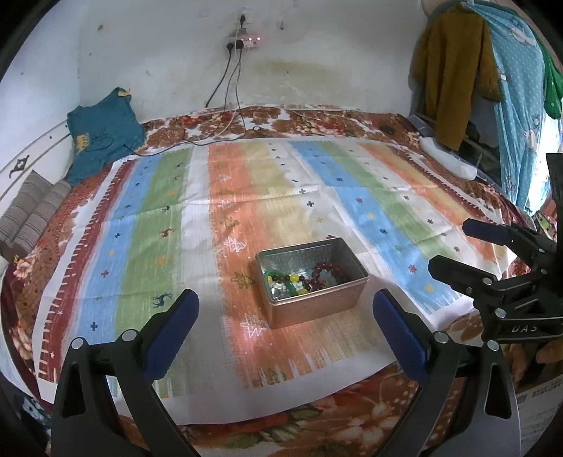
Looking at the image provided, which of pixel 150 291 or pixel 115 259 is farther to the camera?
pixel 115 259

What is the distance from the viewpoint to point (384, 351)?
0.240m

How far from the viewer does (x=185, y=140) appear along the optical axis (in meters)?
0.786

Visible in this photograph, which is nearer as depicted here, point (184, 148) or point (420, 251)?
point (420, 251)

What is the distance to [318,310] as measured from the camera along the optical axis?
0.281 meters

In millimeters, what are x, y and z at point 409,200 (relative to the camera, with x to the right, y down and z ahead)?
(380, -96, 582)

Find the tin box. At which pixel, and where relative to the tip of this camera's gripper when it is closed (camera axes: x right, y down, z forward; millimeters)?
(313, 306), offset (37, 62, 139)

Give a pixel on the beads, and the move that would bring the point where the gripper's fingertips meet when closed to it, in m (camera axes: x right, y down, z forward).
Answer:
(302, 278), offset (0.027, 0.037, 0.202)

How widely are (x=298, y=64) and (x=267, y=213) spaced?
96.8cm

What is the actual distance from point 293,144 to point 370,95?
77.2 cm

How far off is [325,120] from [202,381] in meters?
1.163

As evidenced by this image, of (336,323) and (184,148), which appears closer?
(336,323)

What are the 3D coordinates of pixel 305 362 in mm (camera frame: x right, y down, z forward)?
(25, 165, 236)

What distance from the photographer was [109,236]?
0.373m

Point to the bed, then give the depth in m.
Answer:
(387,197), 0.579 m

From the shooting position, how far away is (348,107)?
113.4 cm

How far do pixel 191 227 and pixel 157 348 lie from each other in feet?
1.262

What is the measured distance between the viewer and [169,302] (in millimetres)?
288

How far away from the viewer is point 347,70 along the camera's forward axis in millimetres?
963

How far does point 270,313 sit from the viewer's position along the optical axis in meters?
0.264
